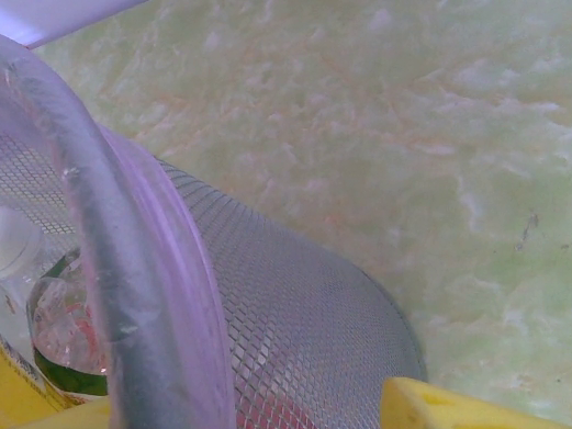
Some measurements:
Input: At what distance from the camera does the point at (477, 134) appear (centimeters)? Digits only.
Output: 31.2
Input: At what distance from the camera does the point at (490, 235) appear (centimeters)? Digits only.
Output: 29.4
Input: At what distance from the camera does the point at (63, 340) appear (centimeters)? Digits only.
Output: 14.7
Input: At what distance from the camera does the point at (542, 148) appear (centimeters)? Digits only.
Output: 29.0
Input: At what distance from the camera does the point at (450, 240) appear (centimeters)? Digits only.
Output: 30.5
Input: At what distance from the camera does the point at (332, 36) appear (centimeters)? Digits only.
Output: 38.9
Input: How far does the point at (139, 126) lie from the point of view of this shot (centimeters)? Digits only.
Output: 48.8
